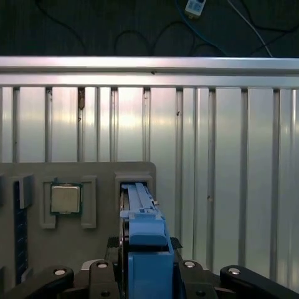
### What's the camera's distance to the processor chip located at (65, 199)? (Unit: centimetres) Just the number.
28.1

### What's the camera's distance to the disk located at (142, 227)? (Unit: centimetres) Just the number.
12.5

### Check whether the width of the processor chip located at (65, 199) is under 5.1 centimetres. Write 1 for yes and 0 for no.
1

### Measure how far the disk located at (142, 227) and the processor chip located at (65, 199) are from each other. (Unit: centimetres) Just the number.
17.5

